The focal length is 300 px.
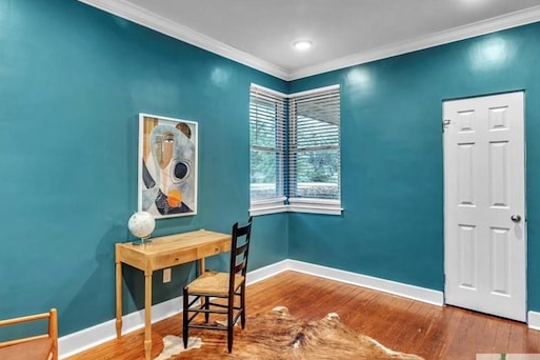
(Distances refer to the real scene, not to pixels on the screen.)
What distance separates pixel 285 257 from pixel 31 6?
3.76 meters

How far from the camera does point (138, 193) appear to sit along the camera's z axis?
250 cm

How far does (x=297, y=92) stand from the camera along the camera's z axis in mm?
4226

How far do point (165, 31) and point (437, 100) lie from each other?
280 centimetres

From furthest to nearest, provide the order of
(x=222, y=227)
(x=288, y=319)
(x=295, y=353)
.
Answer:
(x=222, y=227), (x=288, y=319), (x=295, y=353)

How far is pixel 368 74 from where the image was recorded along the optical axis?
3616 millimetres

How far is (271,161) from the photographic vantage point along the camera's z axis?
13.4 feet

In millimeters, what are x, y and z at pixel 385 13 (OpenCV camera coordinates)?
(1009, -1473, 2695)

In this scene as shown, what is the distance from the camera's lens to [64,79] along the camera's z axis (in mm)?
2060

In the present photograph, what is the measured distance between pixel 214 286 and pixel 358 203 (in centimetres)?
212

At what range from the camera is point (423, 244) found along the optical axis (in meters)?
3.31

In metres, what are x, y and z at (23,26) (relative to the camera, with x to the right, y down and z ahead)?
(-1.66, -1.03, 1.86)

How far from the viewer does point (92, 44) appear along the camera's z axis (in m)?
2.21

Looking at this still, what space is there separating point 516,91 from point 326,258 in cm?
259

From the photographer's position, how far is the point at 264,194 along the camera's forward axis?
156 inches

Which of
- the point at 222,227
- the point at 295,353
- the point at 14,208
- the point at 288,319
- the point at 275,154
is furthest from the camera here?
the point at 275,154

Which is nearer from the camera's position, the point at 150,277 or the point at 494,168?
the point at 150,277

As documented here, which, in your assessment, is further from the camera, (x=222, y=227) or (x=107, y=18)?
(x=222, y=227)

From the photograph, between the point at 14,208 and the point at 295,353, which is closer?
the point at 14,208

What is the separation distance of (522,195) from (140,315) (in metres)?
3.53

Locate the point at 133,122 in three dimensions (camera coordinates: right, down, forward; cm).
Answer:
(-118, -49, 247)

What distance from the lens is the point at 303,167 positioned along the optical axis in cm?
422

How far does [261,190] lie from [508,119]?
259 cm
